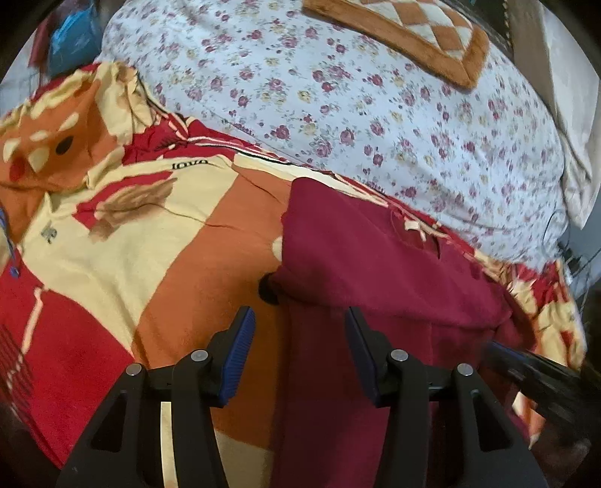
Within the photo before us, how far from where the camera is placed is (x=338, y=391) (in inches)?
5.43

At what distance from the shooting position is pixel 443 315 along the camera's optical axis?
7.91 inches

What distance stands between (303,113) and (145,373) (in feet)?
1.332

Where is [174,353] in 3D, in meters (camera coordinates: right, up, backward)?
(-0.086, -0.069, -0.129)

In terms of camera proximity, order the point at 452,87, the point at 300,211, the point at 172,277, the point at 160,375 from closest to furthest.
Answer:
the point at 160,375, the point at 172,277, the point at 300,211, the point at 452,87

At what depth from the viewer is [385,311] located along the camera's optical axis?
0.185m

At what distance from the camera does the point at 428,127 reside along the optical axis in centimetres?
36.4

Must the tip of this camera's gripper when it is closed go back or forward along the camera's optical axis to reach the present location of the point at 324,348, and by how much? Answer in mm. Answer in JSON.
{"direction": "forward", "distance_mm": 25}

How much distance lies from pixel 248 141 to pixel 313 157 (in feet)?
0.397

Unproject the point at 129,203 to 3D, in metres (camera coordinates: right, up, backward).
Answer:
(-0.190, 0.053, -0.200)

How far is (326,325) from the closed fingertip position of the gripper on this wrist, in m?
0.045

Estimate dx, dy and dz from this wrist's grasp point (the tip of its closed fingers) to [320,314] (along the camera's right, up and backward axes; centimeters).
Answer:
(1.5, -1.2, -4.0)

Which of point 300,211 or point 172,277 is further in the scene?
point 300,211

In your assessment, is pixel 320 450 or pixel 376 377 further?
pixel 320 450

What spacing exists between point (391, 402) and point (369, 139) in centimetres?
39.9

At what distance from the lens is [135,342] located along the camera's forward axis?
0.120m

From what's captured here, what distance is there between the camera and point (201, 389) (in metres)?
0.060

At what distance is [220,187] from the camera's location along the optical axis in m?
0.264

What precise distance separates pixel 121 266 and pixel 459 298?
35.5cm

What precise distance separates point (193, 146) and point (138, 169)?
0.114 m

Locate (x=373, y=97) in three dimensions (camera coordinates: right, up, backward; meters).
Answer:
(0.135, 0.287, -0.345)

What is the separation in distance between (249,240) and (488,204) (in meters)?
0.530

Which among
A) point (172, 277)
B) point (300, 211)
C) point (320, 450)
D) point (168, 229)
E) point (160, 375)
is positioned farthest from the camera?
point (300, 211)

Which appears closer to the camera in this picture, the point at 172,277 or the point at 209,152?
the point at 172,277

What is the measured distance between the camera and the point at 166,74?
0.299 meters

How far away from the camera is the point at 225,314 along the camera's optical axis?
6.36 inches

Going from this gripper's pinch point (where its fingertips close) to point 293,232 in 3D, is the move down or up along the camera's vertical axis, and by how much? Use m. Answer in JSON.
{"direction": "up", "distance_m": 0.052}
